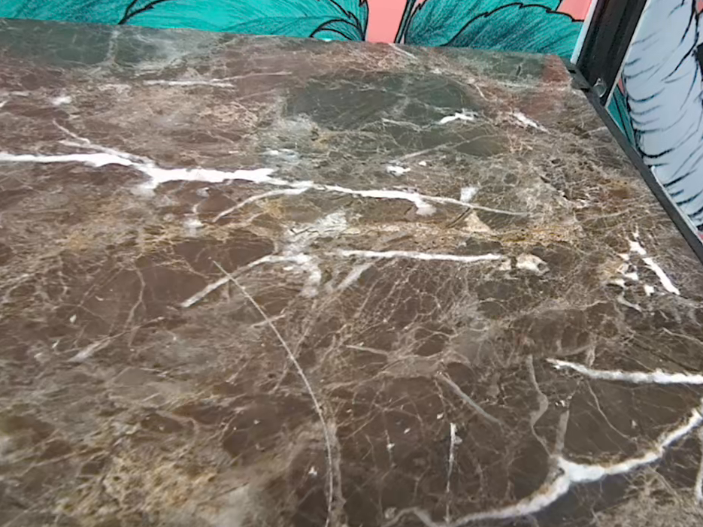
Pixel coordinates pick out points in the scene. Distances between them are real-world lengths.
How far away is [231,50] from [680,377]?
326 millimetres

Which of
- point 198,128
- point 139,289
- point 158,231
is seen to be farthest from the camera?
point 198,128

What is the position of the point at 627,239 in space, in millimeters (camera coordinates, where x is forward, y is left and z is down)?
(260, -156, -13)

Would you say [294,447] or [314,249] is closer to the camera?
[294,447]

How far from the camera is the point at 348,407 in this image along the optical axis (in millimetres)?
197

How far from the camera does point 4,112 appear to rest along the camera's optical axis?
0.31 metres

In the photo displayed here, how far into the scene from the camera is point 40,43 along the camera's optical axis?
352 millimetres

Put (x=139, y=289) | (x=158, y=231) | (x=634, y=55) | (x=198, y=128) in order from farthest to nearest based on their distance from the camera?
(x=634, y=55) → (x=198, y=128) → (x=158, y=231) → (x=139, y=289)

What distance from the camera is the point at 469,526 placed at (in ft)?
0.55

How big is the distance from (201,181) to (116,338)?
89 mm

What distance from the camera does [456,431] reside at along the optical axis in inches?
7.46

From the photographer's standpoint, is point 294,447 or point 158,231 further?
point 158,231

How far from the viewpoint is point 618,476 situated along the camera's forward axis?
6.88 inches

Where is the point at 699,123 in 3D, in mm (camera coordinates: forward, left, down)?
(334, -260, -99)

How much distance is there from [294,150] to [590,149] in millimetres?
189

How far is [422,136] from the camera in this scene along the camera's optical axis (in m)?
0.31

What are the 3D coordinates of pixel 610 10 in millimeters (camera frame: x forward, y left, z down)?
(407, -224, -206)

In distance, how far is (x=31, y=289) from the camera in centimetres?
23.4

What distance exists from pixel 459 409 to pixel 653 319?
113 mm

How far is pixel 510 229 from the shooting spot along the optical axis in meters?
0.26

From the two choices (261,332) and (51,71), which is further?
(51,71)

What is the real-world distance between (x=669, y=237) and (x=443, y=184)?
13.5 centimetres

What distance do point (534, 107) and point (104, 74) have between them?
0.27 metres
